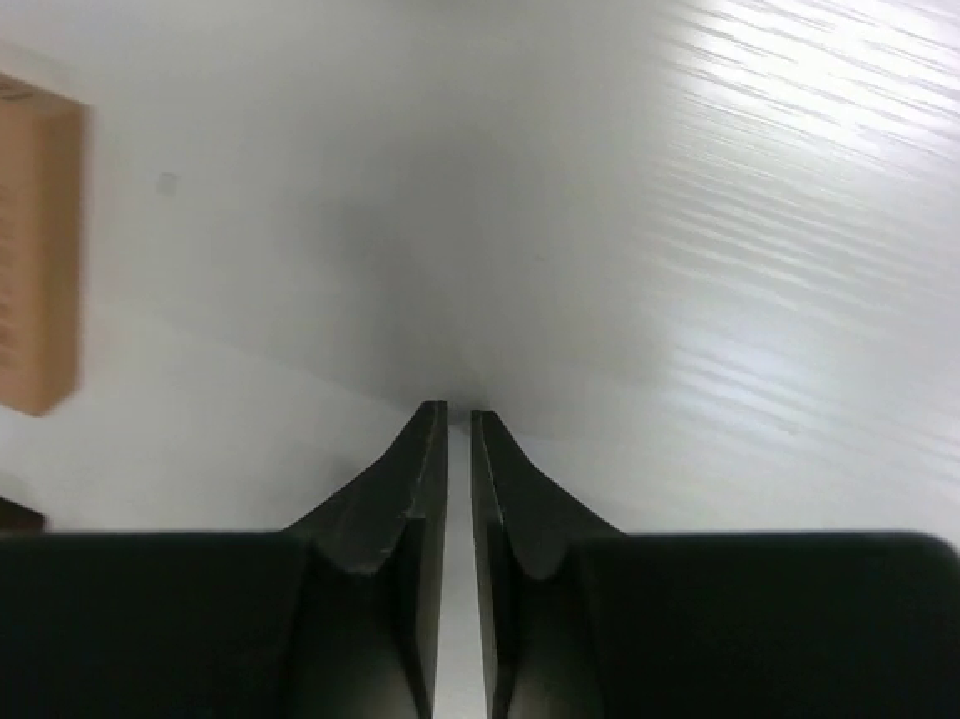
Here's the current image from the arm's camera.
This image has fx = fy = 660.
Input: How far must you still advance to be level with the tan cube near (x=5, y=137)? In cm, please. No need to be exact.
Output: 3
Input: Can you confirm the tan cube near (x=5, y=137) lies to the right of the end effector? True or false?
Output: false
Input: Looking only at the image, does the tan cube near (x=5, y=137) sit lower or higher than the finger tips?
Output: higher
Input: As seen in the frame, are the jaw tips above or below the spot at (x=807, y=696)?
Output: above
